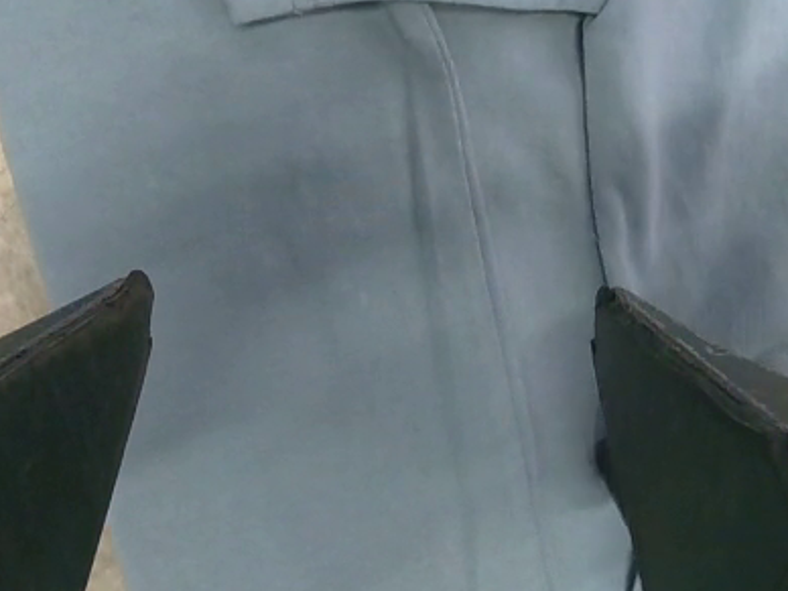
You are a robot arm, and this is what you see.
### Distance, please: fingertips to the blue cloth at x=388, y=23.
Roughly 11.6 cm

